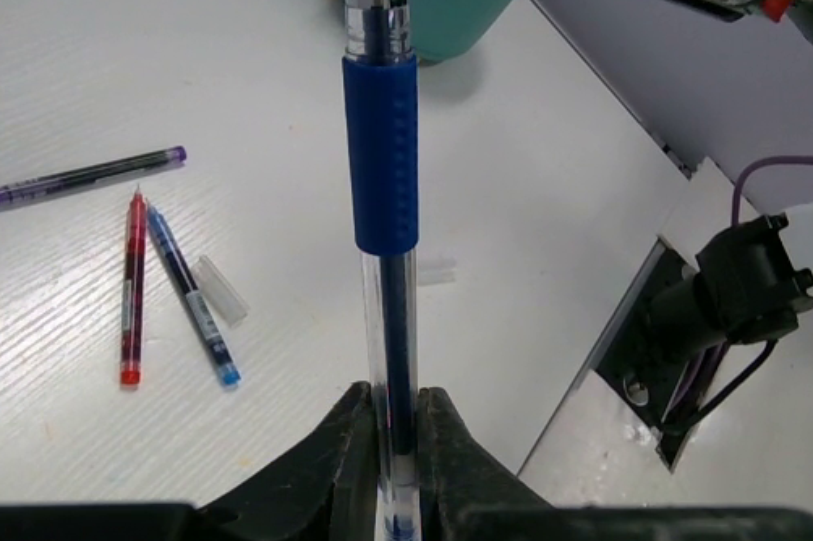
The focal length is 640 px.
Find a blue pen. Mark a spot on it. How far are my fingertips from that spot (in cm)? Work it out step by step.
Where the fingertips would meet: pixel (399, 397), depth ≈ 14.9 cm
Blue pen: pixel (166, 242), depth ≈ 36.6 cm
Ahead = object depth - fingertip depth = 36.6 - 14.9 = 21.7 cm
Right of the fingertips ≈ -14.4 cm
Down from the fingertips ≈ -6.6 cm
Total distance = √(ahead² + right² + down²) = √(21.7² + (-14.4)² + (-6.6)²) = 26.9 cm
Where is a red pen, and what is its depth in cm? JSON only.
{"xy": [136, 212], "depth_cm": 36.3}
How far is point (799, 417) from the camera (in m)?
0.648
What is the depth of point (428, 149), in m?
0.517
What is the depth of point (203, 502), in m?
0.328
